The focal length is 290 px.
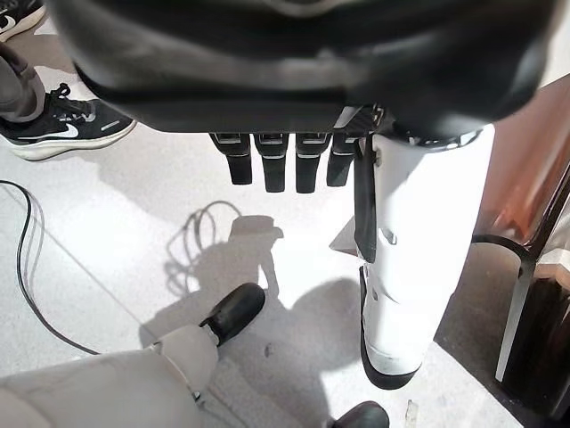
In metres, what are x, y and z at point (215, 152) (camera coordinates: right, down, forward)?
(-0.139, -0.102, 0.517)

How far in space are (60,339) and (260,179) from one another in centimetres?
38.0

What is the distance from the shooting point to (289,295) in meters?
0.472

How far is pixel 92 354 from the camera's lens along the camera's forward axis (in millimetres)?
415

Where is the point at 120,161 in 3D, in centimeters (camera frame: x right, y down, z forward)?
(-29.0, -8.2, 48.9)

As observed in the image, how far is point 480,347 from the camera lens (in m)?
0.489

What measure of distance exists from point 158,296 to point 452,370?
48.9 cm

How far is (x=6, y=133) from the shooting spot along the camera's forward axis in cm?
45.8

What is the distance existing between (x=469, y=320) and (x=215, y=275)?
0.441 m

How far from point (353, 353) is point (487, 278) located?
0.938ft

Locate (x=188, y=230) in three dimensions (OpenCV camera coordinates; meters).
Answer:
(-0.172, 0.034, 0.476)

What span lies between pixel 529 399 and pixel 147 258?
0.634m

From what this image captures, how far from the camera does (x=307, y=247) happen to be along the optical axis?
49.5cm

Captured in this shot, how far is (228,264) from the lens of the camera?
0.471m

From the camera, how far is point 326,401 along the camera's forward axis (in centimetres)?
43.9

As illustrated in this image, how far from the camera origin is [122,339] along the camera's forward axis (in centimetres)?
42.4

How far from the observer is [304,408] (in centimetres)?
43.4

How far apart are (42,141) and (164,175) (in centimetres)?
20.1
